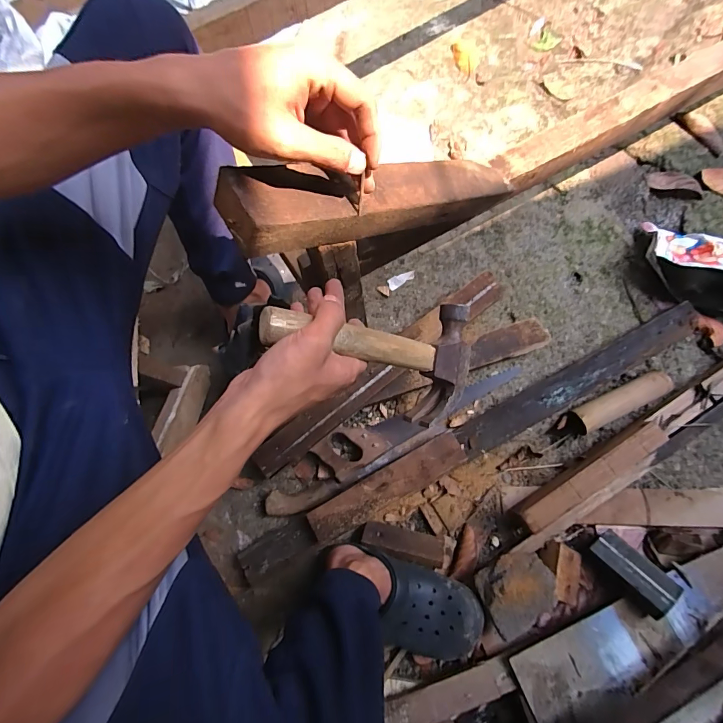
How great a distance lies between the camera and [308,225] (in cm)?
30.9

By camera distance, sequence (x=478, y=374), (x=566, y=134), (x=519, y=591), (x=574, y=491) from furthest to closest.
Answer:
1. (x=478, y=374)
2. (x=574, y=491)
3. (x=519, y=591)
4. (x=566, y=134)

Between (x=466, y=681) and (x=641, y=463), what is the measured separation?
1.479 ft

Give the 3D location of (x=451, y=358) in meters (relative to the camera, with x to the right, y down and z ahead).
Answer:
(0.090, -0.003, 0.386)

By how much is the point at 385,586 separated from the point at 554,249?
2.346 feet

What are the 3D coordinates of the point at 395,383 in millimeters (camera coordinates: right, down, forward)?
(62, 41, 704)

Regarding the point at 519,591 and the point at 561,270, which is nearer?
the point at 519,591

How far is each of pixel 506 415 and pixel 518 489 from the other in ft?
0.474

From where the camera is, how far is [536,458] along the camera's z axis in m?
0.717

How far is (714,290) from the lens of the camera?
30.02 inches

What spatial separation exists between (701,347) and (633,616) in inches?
20.02

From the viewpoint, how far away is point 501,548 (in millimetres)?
678

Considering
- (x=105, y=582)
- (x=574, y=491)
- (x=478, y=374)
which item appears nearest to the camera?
(x=105, y=582)

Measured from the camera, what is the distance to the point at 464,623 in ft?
1.850

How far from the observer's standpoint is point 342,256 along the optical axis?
37.9 cm

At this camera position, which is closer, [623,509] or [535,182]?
[535,182]

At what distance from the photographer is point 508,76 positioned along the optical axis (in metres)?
0.930

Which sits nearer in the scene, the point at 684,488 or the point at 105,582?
the point at 105,582

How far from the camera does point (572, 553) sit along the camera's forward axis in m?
0.629

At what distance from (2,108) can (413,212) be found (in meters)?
0.313

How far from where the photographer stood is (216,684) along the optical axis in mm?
252

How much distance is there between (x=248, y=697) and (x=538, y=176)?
63.3cm

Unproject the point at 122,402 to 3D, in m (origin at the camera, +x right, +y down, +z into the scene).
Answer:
(-0.247, 0.042, 0.398)
